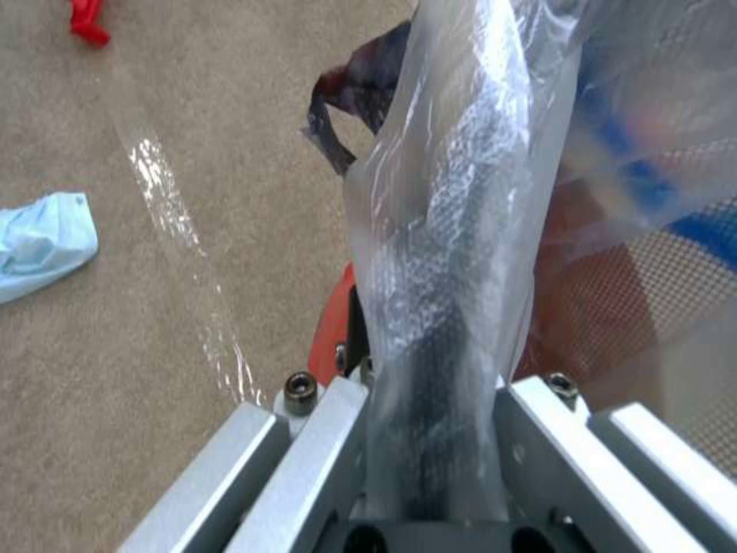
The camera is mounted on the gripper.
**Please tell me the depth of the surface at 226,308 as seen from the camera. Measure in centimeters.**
46.6

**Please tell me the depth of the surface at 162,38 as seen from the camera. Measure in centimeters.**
57.1

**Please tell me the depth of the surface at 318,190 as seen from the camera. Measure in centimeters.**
56.1

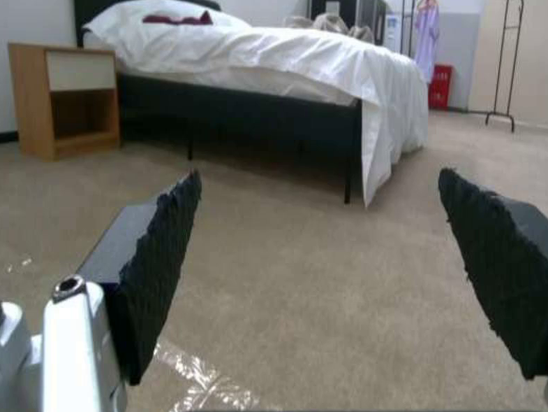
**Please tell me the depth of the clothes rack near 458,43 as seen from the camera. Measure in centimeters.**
512.5

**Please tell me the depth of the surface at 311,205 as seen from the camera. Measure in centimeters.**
147.9

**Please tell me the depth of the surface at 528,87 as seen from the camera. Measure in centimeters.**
458.0

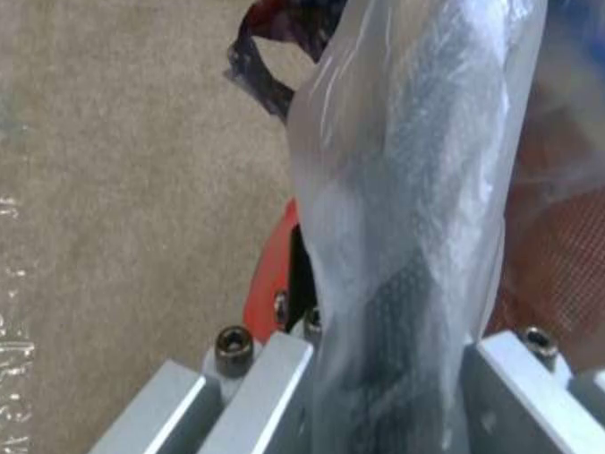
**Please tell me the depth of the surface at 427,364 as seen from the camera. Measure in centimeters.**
9.0

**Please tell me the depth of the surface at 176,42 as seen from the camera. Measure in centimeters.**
62.3

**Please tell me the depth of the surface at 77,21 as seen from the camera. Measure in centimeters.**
60.3

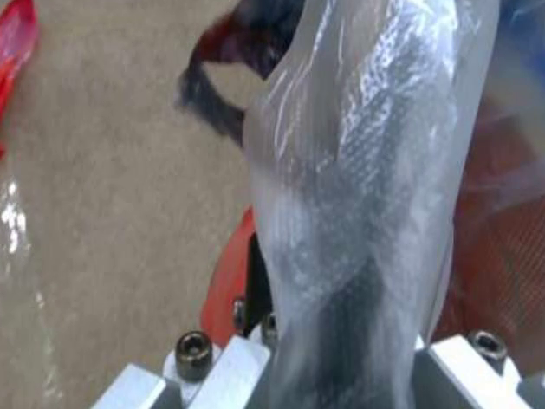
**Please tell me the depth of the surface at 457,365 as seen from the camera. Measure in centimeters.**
8.3

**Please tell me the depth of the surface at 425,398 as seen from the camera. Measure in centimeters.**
8.8

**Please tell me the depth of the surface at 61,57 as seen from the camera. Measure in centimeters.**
62.7

